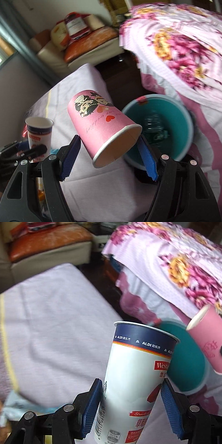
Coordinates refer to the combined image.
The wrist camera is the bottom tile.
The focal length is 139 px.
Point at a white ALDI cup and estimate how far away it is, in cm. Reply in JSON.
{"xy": [134, 384], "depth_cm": 9.4}
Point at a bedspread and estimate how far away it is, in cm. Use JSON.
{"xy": [51, 327], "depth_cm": 25.1}
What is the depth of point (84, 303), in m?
0.299
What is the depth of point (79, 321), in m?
0.274
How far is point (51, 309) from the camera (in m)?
0.271
